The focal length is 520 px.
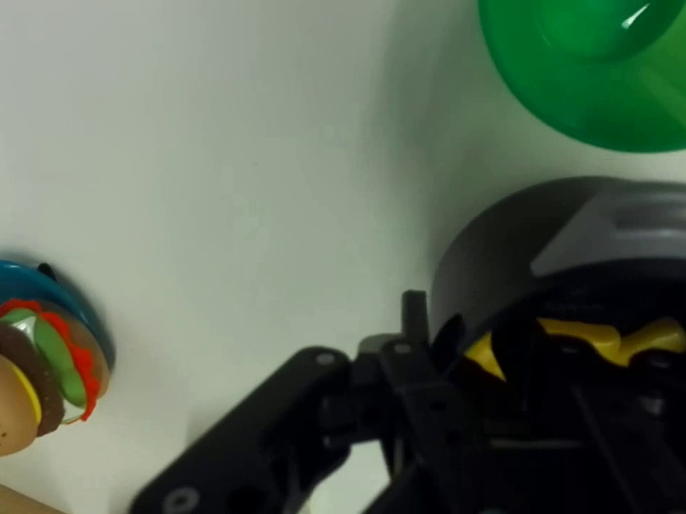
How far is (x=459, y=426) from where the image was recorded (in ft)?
0.300

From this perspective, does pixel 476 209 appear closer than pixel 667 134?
No

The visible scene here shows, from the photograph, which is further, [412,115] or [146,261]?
[146,261]

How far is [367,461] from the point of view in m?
0.290

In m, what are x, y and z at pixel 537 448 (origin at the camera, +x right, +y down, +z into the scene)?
(0.036, 0.035, 0.094)

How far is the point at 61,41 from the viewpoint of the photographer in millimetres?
238

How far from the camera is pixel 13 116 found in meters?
0.261

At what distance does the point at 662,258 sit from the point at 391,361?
0.070m

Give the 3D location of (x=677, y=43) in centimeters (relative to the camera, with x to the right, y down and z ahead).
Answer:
(10.3, -6.6, 15.8)

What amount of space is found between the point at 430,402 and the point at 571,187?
0.135 m

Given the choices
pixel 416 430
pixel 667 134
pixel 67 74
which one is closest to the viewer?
pixel 416 430

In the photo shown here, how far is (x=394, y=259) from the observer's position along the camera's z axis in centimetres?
23.5

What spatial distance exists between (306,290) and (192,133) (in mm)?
89

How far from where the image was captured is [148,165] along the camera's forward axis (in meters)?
0.251

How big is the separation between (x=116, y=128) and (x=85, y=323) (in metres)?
0.112

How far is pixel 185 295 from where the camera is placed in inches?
10.90

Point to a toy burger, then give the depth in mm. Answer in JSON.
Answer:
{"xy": [16, 379], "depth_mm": 254}

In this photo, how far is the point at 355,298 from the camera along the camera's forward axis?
0.818ft
